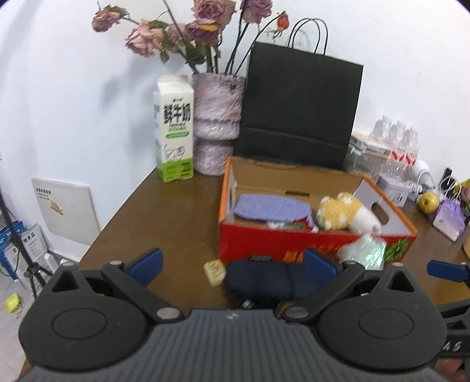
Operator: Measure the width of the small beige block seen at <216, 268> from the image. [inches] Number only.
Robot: 1.1
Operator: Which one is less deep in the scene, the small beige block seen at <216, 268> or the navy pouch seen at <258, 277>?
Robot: navy pouch
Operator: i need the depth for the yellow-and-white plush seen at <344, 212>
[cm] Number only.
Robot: 35.2
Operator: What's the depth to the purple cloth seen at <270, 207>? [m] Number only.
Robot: 0.395
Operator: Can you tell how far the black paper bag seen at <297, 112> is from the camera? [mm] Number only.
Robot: 443
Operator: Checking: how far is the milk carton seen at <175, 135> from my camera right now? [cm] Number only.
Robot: 43.7
